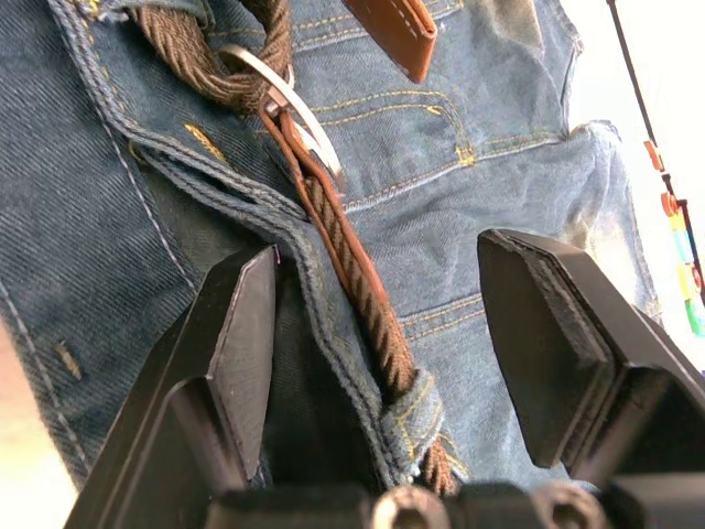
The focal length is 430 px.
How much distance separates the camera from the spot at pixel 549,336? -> In this image, the depth of the spot at pixel 549,336 is roughly 6.8 cm.
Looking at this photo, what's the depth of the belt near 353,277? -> The belt near 353,277 has a depth from the camera of 9.9 cm.
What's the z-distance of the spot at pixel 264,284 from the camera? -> The distance between the camera and the spot at pixel 264,284 comes out to 8.4 cm.
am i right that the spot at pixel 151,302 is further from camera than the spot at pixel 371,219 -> no
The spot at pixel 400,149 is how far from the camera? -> From the viewpoint of this photo, the spot at pixel 400,149 is 17.3 cm away.
